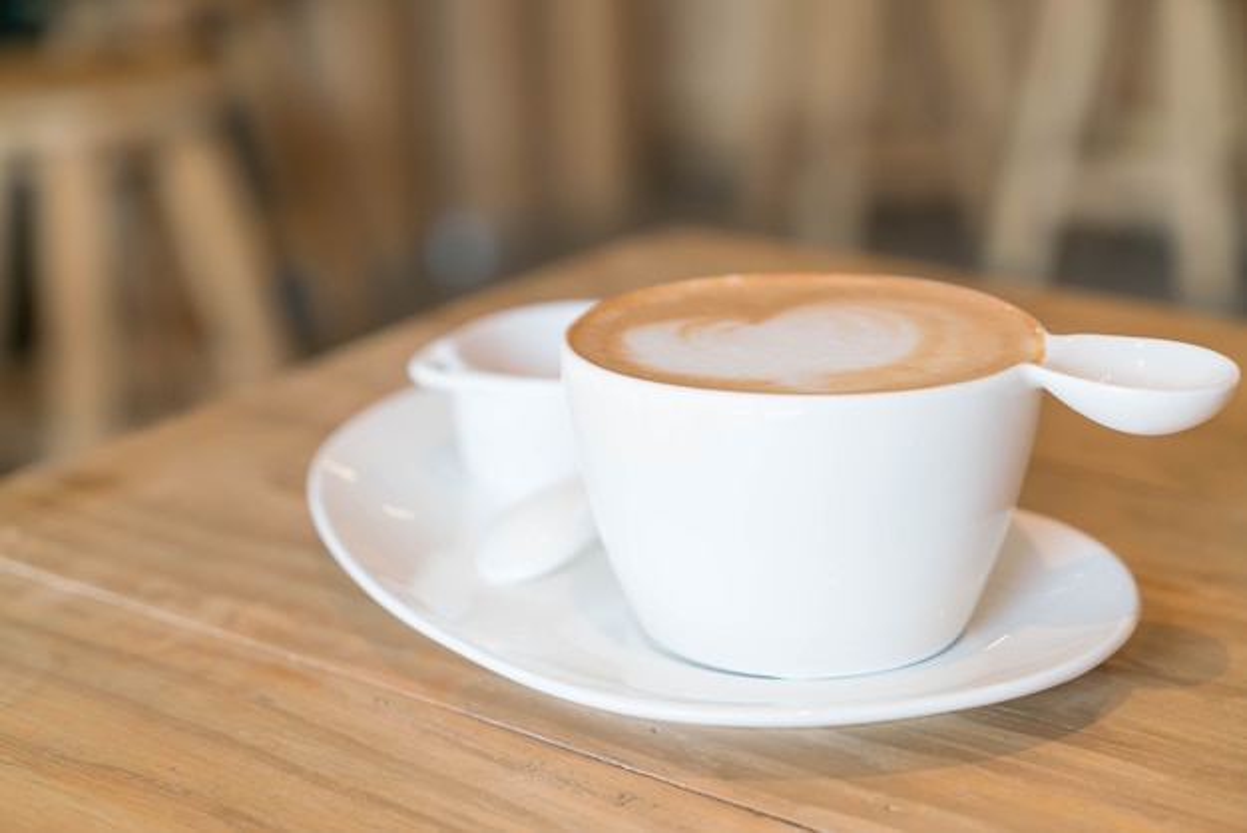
Regardless of how they appear in the image, the bigger of the cup rim and the white coffee cup at (831, 485) is the white coffee cup.
The distance of the white saucer at (594, 634) from the white coffee cup at (831, 485) is about 7.9 centimetres.
